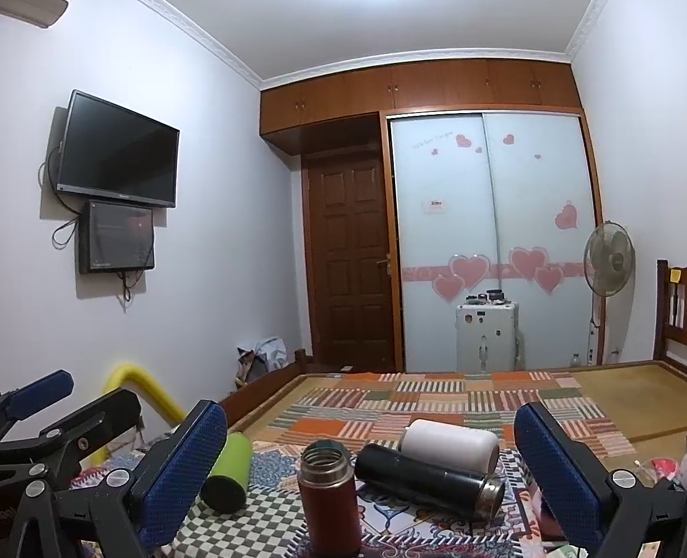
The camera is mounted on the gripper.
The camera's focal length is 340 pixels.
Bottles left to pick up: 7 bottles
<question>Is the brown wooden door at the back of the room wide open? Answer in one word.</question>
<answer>No</answer>
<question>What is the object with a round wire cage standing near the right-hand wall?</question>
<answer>It is an electric fan.</answer>
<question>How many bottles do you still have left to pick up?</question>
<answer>You have 7 bottles left to pick up.</answer>
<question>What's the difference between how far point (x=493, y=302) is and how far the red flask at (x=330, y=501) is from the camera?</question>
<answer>5.4 feet.</answer>
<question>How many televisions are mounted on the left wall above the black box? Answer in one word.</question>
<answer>One</answer>
